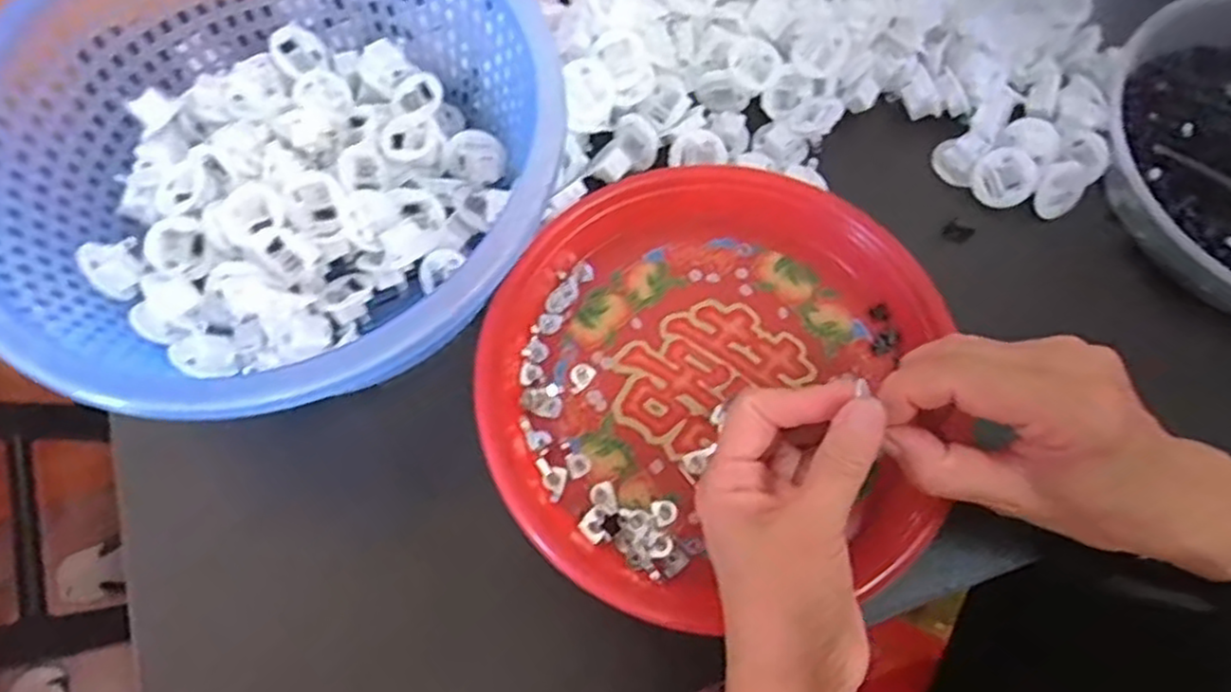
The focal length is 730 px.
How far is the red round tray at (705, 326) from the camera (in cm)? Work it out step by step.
Opposite edges: (481, 329), (956, 329)
Actual size ≈ 24.6 cm
Apparent size = 956 − 481 = 475 px
Depth = focal length × actual size / apparent size = 730 × 24.6 / 475 = 37.8 cm
